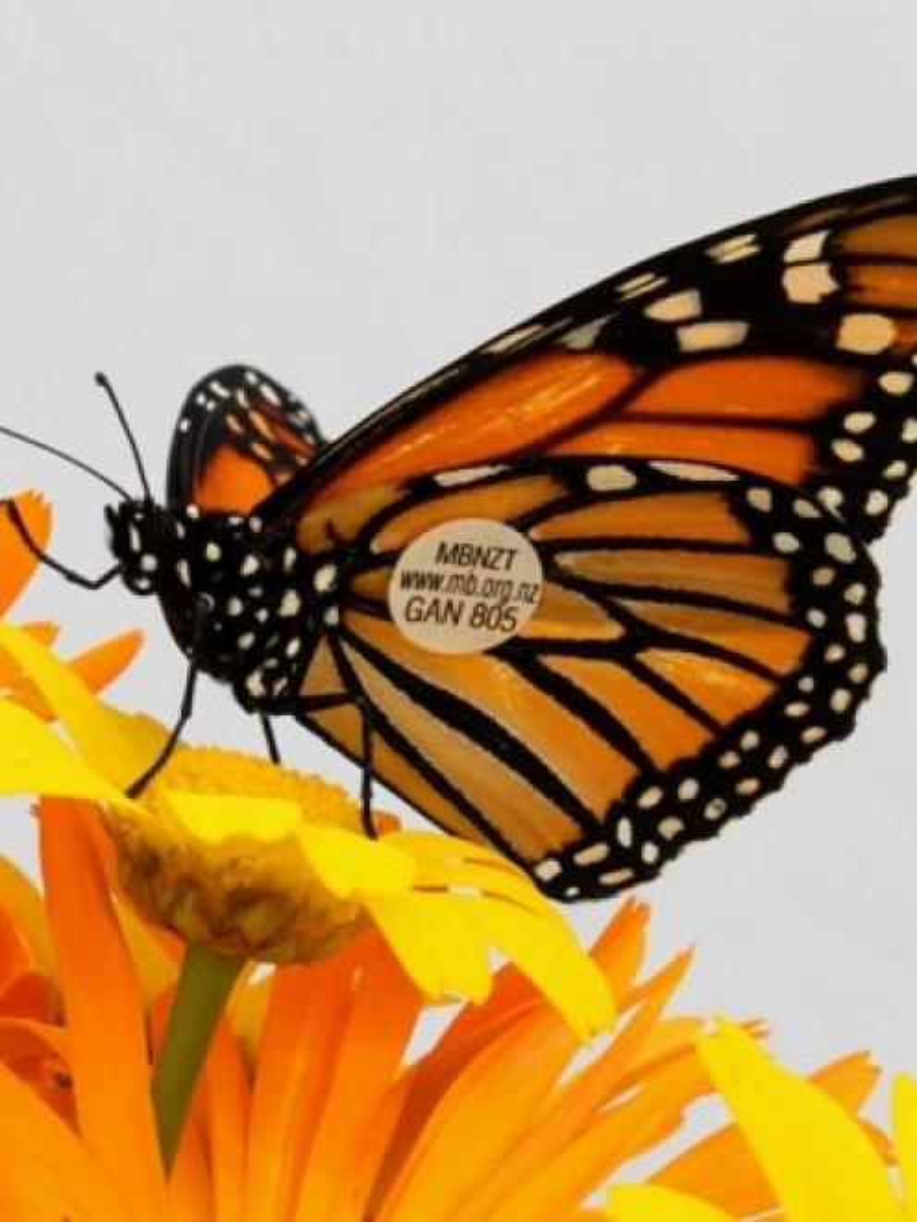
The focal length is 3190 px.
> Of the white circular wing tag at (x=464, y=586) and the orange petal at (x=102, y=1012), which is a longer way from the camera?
The white circular wing tag
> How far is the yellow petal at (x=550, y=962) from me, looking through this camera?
15.9 centimetres
